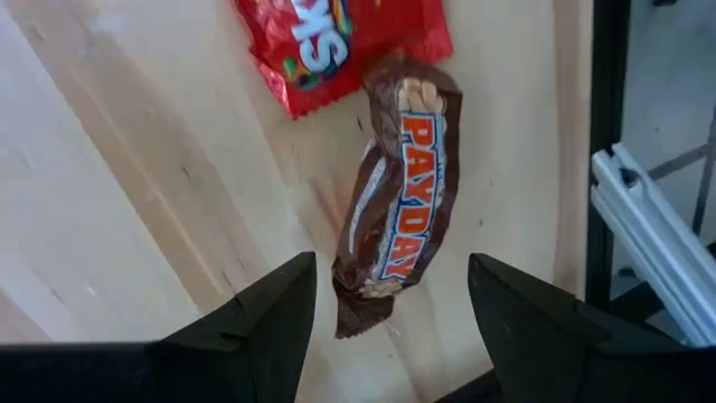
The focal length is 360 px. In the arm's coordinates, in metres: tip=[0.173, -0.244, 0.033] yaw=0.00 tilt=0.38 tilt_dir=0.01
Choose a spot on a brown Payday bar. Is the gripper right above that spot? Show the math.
Brown Payday bar: pixel (396, 223)
Spot straight below the gripper: (382, 256)
Offset right in the image ≈ 0.004 m
Offset up in the image ≈ 0.011 m
Image right, in the arm's axes = (cos(yaw), sin(yaw)) = (cos(0.00), sin(0.00)) = (1.000, 0.000)
Image up, in the arm's axes = (-sin(yaw), cos(yaw)) = (0.000, 1.000)
Move = offset right × image right + offset up × image up = 0.004 × (1.000, 0.000) + 0.011 × (0.000, 1.000) = (0.004, 0.011) m
Goal = tip + move = (0.173, -0.244) + (0.004, 0.011) = (0.177, -0.233) m
Distance to move = √(0.004² + 0.011²) = 0.012 m
Lined up (within 0.02 m)? 0.012 < 0.02, so yes
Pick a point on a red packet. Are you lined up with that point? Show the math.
Red packet: pixel (319, 38)
Spot straight below the gripper: (382, 256)
Offset right in the image ≈ -0.014 m
Offset up in the image ≈ 0.065 m
Image right, in the arm's axes = (cos(yaw), sin(yaw)) = (cos(0.00), sin(0.00)) = (1.000, 0.000)
Image up, in the arm's axes = (-sin(yaw), cos(yaw)) = (0.000, 1.000)
Move = offset right × image right + offset up × image up = -0.014 × (1.000, 0.000) + 0.065 × (0.000, 1.000) = (-0.014, 0.065) m
Goal = tip + move = (0.173, -0.244) + (-0.014, 0.065) = (0.159, -0.179) m
Distance to move = √((-0.014)² + 0.065²) = 0.066 m
Lined up (within 0.02 m)? 0.066 ≥ 0.02, so no
